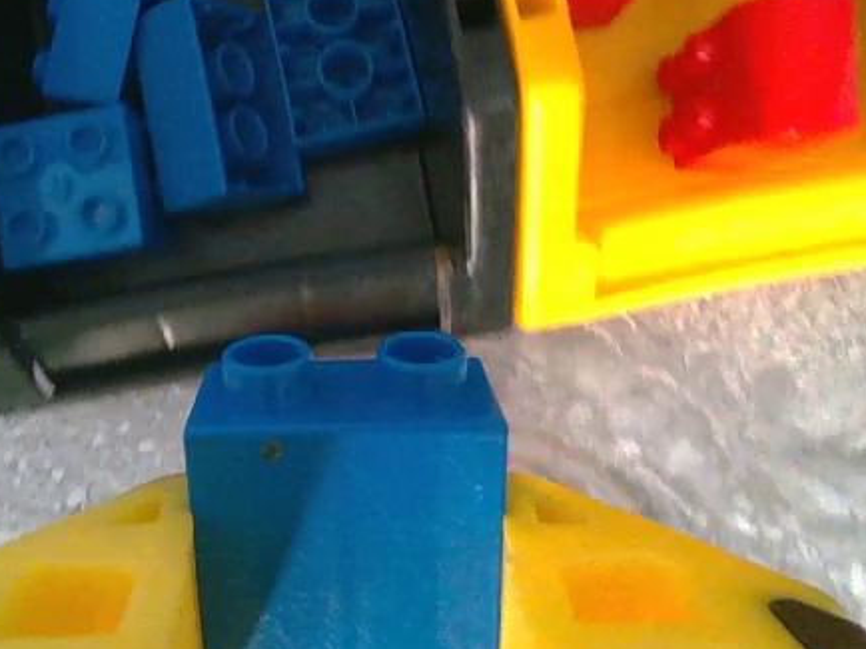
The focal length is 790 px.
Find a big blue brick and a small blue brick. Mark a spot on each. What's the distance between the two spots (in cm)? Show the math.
Big blue brick: pixel (348, 478), depth ≈ 7.5 cm
Small blue brick: pixel (68, 172), depth ≈ 17.2 cm
Offset in the image plane ≈ 7.0 cm
Depth offset = 17.2 - 7.5 = 9.7 cm
Total distance = sqrt(offset in the image plane^2 + depth offset^2) = sqrt(7.0^2 + 9.7^2) = 12.0 cm
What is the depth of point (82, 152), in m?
0.172
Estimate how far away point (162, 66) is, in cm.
18.0
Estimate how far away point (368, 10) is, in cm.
19.3
